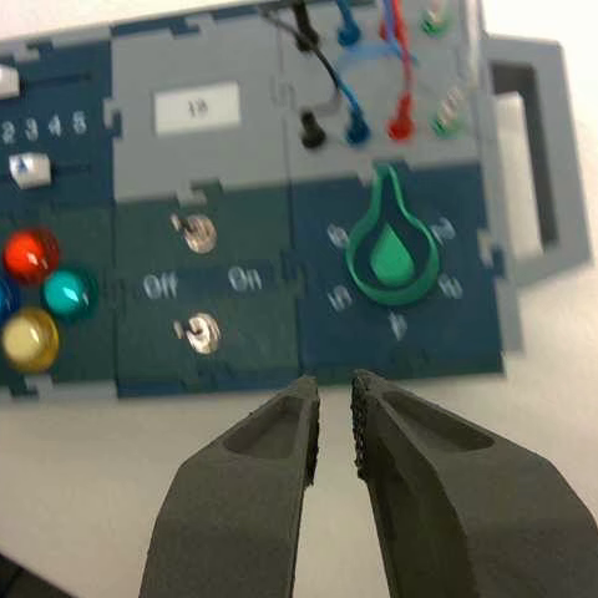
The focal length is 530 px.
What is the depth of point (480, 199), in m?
0.27
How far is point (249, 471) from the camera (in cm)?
8.0
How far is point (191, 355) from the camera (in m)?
0.28
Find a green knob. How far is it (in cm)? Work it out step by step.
Location: (398, 280)
Edge pixels: (347, 264), (420, 221)
Size in the image = √((420 - 347)² + (264 - 221)²) = 85 px
Actual size ≈ 4.0 cm
Distance from the camera = focal length × actual size / size in the image = 530 × 4.0 / 85 = 24.9 cm
